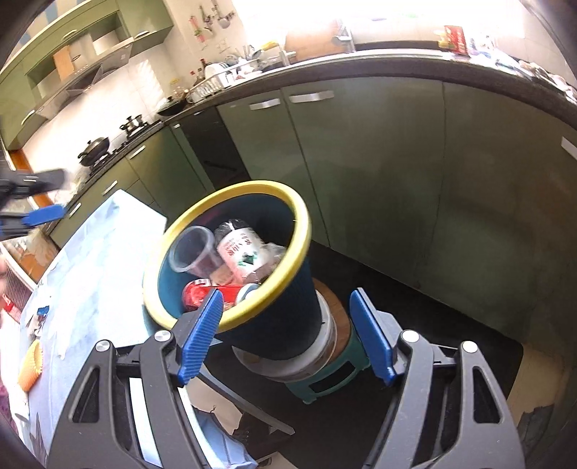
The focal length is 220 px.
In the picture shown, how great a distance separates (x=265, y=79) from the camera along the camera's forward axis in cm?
49.0

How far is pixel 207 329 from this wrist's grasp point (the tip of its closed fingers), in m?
0.054

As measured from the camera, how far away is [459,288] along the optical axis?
19.70 inches

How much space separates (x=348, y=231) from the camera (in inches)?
29.61

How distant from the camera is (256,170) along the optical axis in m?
0.912

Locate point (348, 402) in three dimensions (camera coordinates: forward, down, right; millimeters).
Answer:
(542, 531, 199)

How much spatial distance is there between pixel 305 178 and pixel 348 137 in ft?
0.849

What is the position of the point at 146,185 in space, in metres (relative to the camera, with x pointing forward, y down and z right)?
(1.382, -0.377, -1.035)

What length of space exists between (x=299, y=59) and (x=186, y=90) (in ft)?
2.856

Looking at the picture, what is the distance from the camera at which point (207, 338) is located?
88 millimetres

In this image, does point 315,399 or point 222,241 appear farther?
point 315,399

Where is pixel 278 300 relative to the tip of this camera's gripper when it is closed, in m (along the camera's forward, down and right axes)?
(0.081, 0.025, -0.008)

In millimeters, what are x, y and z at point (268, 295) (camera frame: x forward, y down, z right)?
(180, 49, -14)

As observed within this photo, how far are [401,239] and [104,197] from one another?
1.765 metres

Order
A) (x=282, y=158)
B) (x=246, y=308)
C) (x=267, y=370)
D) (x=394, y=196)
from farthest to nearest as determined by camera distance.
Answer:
(x=282, y=158) → (x=394, y=196) → (x=267, y=370) → (x=246, y=308)

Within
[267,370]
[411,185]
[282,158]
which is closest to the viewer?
[267,370]

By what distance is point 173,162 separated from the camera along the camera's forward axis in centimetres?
146.9

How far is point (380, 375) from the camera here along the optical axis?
0.064 metres

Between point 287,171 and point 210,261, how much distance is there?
540 mm

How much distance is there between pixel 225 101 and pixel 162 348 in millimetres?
835

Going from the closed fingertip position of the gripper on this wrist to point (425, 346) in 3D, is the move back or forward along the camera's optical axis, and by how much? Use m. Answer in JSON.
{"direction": "back", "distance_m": 0.068}

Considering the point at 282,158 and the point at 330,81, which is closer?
the point at 330,81

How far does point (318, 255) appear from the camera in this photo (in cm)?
97.7

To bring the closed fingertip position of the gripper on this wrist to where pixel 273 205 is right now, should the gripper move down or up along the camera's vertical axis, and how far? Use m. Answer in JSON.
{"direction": "up", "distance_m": 0.079}

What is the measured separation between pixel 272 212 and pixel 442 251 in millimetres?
465

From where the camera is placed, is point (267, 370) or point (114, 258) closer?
point (114, 258)

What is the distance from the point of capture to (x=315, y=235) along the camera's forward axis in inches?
37.47
